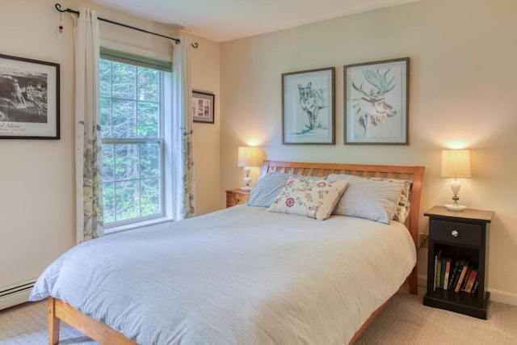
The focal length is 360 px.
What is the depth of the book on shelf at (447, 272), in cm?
289.3
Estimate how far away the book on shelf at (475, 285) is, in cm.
280.7
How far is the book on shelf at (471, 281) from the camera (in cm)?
281.1
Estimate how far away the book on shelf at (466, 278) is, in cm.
283.8
